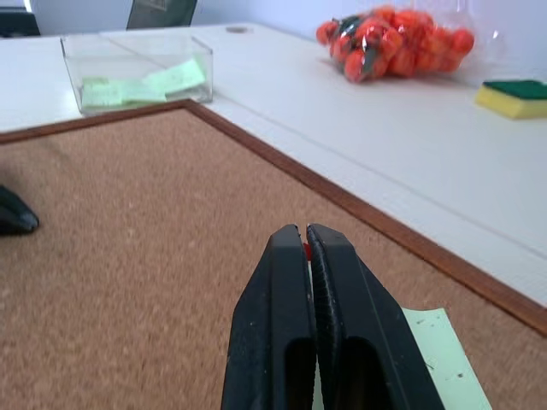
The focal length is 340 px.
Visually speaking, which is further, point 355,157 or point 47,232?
point 355,157

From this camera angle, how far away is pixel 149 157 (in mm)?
251

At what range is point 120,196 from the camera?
0.208 m

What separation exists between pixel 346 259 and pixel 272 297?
21 millimetres

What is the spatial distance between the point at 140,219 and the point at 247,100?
0.845 feet

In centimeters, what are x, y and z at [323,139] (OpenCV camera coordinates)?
(5.5, -6.5, 33.4)

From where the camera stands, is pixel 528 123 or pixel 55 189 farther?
pixel 528 123

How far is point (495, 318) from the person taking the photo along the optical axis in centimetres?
15.7

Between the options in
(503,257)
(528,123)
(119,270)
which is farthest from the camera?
(528,123)

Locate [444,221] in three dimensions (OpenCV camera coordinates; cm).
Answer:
(12.7, 1.2, 24.1)

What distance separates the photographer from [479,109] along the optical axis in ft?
1.462

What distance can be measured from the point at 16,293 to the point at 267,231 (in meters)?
0.122

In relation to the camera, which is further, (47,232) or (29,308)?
(47,232)

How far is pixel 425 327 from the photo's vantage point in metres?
0.149

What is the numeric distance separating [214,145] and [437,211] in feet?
0.593

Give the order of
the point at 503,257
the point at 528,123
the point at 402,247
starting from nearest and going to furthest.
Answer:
1. the point at 402,247
2. the point at 503,257
3. the point at 528,123

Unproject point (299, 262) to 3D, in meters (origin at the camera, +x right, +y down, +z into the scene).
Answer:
(0.007, 0.012, 0.073)

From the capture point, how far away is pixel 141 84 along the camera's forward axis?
1.188ft

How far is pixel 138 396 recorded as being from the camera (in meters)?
0.116

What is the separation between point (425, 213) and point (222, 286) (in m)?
0.167

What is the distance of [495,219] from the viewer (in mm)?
248

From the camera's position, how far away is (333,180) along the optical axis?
274 mm
